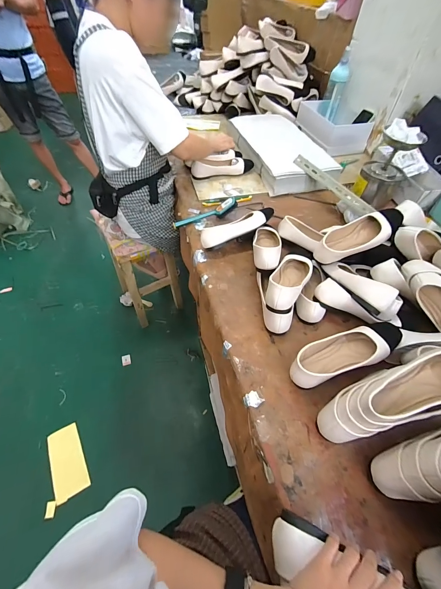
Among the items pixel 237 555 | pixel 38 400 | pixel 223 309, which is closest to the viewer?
pixel 237 555

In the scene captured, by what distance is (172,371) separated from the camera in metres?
1.264

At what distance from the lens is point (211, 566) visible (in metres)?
0.316

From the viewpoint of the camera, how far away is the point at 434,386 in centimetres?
43.8

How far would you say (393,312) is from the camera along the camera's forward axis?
0.585 metres

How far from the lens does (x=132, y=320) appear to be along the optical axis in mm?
1415

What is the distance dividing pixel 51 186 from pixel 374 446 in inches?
105.18

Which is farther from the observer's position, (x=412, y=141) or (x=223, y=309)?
(x=412, y=141)

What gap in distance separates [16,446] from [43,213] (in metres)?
1.581

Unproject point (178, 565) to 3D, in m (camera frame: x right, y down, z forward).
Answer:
(-0.049, 0.315, 0.307)

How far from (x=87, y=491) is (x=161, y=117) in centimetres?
130.7

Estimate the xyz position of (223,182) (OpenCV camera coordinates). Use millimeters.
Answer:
(10, -418, 980)

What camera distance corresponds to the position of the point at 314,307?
608mm

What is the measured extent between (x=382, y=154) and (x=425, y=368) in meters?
0.878

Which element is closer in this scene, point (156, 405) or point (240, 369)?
point (240, 369)

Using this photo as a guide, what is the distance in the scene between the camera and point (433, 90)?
0.996 metres

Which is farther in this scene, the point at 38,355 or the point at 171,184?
the point at 38,355

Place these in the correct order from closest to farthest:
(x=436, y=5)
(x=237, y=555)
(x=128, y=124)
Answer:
(x=237, y=555), (x=128, y=124), (x=436, y=5)

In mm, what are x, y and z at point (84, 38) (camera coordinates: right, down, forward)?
(-339, -635, 655)

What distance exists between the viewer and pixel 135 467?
104.0cm

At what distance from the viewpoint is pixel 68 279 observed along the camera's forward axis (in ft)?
5.125

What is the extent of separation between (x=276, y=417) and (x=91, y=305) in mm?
1272

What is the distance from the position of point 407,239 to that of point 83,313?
4.750ft
